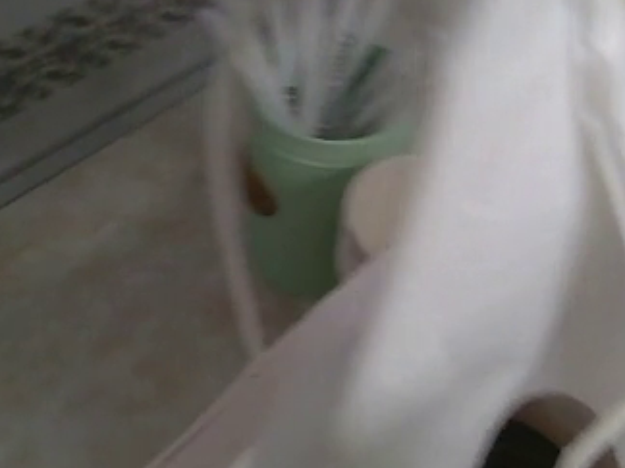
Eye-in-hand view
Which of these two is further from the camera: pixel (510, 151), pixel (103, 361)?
Pixel (103, 361)
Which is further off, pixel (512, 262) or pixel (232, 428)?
Pixel (232, 428)
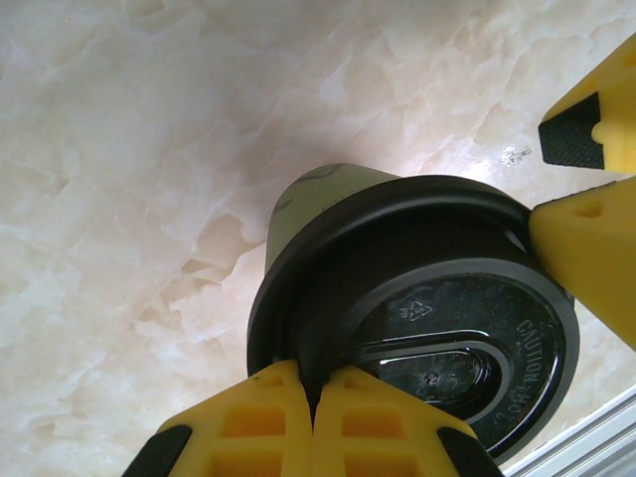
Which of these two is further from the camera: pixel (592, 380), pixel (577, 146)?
Pixel (592, 380)
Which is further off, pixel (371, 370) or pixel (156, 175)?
Pixel (156, 175)
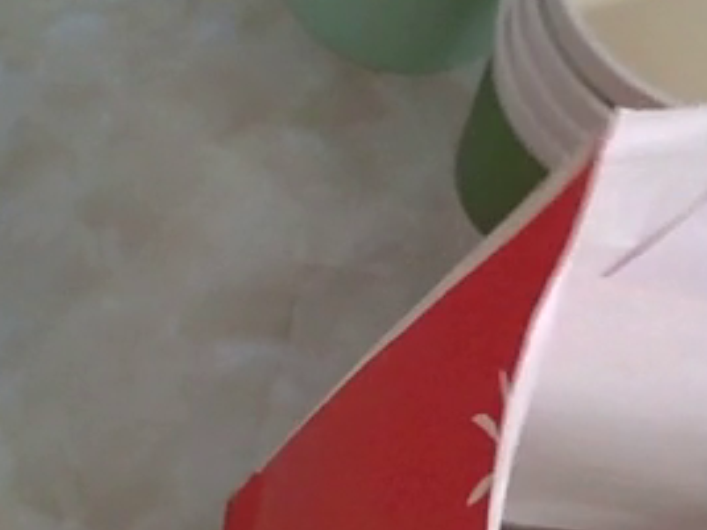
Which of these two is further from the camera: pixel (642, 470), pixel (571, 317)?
Pixel (642, 470)
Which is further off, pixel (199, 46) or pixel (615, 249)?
Pixel (199, 46)
